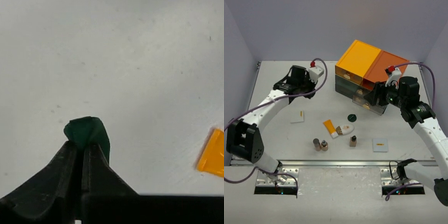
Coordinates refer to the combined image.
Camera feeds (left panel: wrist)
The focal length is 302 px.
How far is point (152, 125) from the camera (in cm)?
31.1
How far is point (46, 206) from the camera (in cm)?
7.1
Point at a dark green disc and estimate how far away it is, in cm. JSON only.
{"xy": [87, 134], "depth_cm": 13.3}
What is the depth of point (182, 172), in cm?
31.0
